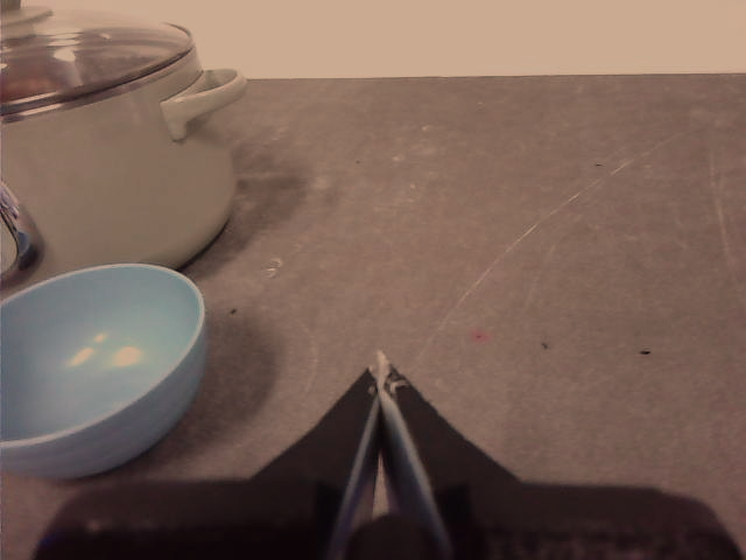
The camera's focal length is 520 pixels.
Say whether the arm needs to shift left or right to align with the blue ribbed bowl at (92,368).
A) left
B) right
A
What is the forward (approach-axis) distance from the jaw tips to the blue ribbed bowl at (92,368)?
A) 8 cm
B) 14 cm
B
